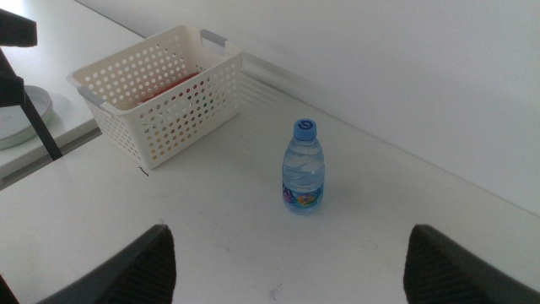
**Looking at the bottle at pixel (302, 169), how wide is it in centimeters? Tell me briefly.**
About 6.0 centimeters, judging by the image.

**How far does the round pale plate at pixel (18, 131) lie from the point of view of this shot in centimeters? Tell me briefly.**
71.0 centimeters or so.

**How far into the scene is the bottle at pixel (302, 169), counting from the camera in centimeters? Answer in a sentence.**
It's roughly 52.7 centimeters from the lens.

